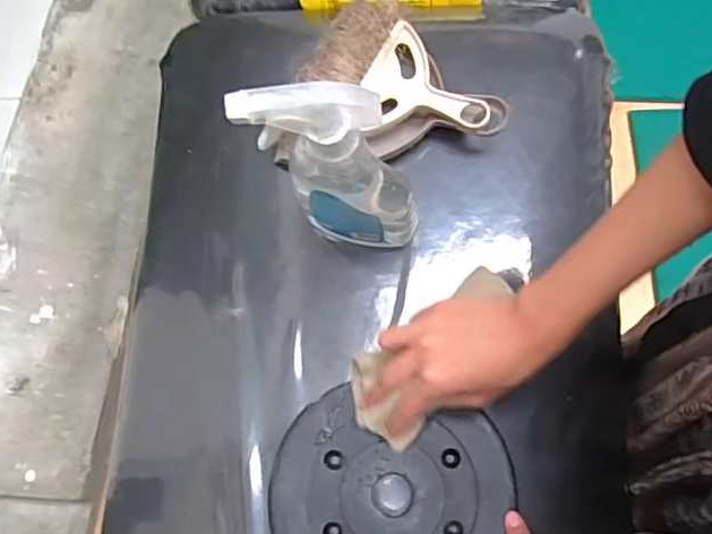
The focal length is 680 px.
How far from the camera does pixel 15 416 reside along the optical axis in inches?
46.79

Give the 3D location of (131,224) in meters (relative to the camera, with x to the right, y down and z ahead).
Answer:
(-0.423, -0.081, 1.321)

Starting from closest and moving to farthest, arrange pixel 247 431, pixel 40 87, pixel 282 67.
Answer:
pixel 247 431, pixel 282 67, pixel 40 87

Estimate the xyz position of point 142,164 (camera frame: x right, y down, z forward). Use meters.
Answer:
(-0.421, -0.202, 1.374)

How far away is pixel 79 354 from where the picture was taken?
1230mm

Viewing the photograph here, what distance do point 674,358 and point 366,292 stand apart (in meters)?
0.250

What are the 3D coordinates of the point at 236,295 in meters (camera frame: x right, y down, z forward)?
(-0.105, 0.025, 0.609)

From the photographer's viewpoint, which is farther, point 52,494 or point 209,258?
point 52,494

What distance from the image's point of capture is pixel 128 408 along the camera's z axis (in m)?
0.615

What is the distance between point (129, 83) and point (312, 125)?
1167 mm

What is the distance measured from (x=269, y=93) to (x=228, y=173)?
0.829 ft

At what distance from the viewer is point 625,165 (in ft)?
4.405

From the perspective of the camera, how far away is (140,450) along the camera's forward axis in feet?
1.958

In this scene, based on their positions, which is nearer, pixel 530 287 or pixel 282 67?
pixel 530 287

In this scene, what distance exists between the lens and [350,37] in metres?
0.623

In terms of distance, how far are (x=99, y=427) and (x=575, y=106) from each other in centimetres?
94.3

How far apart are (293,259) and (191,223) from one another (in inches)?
4.46

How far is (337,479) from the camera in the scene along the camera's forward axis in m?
0.516

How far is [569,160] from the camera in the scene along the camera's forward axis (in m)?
0.619

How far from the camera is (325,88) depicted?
1.298ft

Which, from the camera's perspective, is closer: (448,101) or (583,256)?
(583,256)

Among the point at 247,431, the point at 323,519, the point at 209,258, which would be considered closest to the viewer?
the point at 323,519

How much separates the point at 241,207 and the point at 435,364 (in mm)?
265
